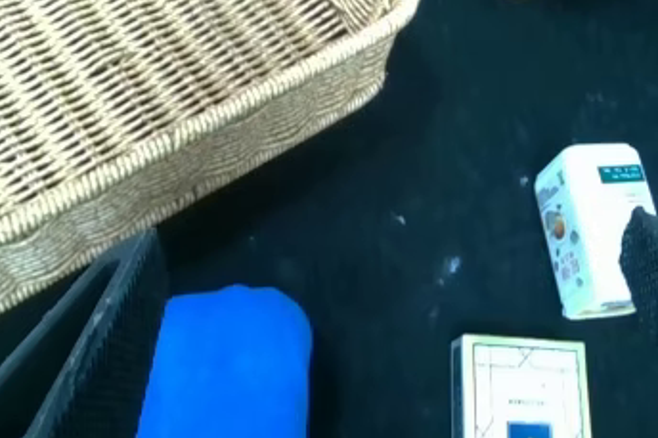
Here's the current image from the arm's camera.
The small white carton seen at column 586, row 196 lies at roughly 28.9 cm from the camera.
